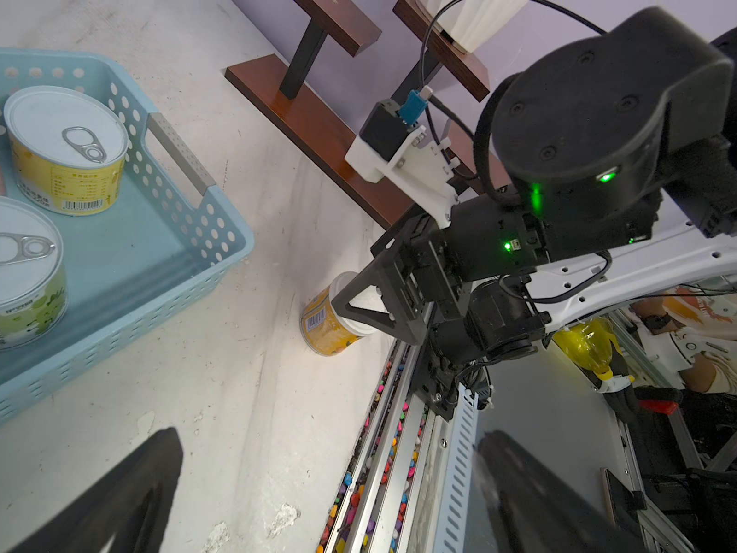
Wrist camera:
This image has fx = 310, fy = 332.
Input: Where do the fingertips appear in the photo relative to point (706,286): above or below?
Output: below
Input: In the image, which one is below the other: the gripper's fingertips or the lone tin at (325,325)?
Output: the gripper's fingertips
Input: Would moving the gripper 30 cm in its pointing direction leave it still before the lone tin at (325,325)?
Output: no
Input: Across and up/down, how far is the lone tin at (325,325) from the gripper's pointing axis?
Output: left by 0.8 cm, down by 10.2 cm
